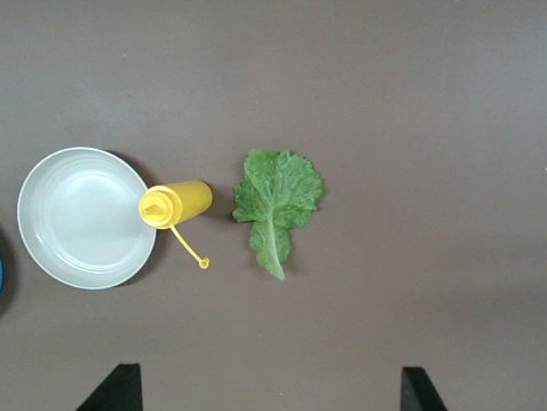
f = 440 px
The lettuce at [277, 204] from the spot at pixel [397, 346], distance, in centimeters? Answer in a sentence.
The distance from the lettuce at [277, 204] to the spot at pixel [397, 346] is 26.6 centimeters.

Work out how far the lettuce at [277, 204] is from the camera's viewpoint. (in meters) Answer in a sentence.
The z-distance from the camera to the lettuce at [277, 204] is 0.591 meters.

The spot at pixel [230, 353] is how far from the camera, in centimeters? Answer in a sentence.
Seen from the camera, the spot at pixel [230, 353] lies at a depth of 64.9 centimeters.

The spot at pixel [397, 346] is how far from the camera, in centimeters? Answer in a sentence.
Looking through the camera, the spot at pixel [397, 346] is about 61.5 centimeters away.

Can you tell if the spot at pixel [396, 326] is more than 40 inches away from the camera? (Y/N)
N.

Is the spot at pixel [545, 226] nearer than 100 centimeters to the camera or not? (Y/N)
Y.

